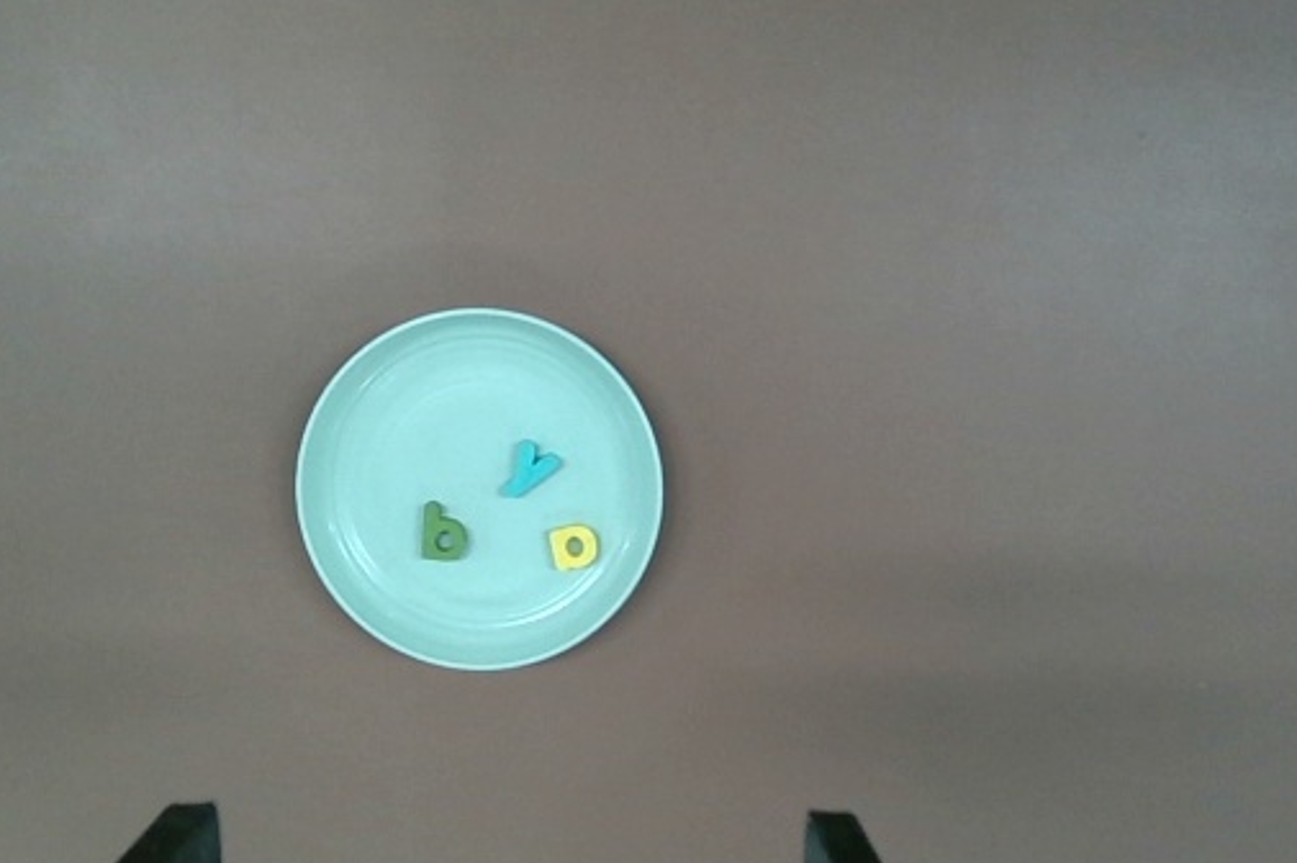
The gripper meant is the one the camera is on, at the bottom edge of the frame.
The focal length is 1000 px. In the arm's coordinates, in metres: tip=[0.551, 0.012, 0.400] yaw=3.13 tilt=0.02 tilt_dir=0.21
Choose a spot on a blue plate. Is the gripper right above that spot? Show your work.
Blue plate: at (481, 491)
Going straight down, the gripper lands at: (572, 493)
Offset right in the picture ≈ -0.051 m
Offset up in the picture ≈ 0.001 m
Picture right, in the arm's axes = (cos(yaw), sin(yaw)) = (cos(3.13), sin(3.13)) = (-1.000, 0.012)
Picture up, in the arm's axes = (-sin(yaw), cos(yaw)) = (-0.012, -1.000)
Move = offset right × picture right + offset up × picture up = -0.051 × (-1.000, 0.012) + 0.001 × (-0.012, -1.000) = (0.051, -0.002) m
Goal = tip + move = (0.551, 0.012) + (0.051, -0.002) = (0.602, 0.010) m
Length of the move = √(0.051² + (-0.002)²) = 0.051 m
Lined up (within 0.02 m)? 0.051 ≥ 0.02, so no
